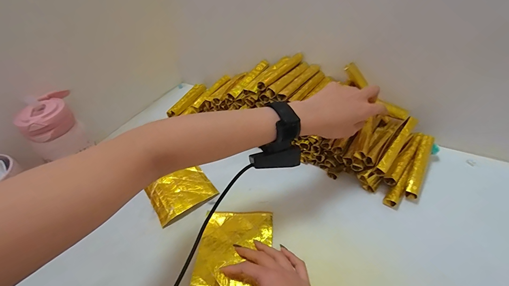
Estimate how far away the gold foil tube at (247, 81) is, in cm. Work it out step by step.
Endpoints: (228, 99), (267, 61)
True size ≈ 11.3 cm
Size in pixels = sqrt((267 - 228)^2 + (99 - 61)^2) = 54 px
Focal length ≈ 270 px
Distance from the camera = focal length * true size / size in pixels = 270 * 11.3 / 54 = 56.5 cm
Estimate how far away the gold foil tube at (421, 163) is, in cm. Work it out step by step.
Endpoints: (428, 135), (409, 198)
True size ≈ 11.2 cm
Size in pixels = sqrt((428 - 409)^2 + (198 - 135)^2) = 66 px
Distance from the camera = focal length * true size / size in pixels = 270 * 11.2 / 66 = 45.8 cm
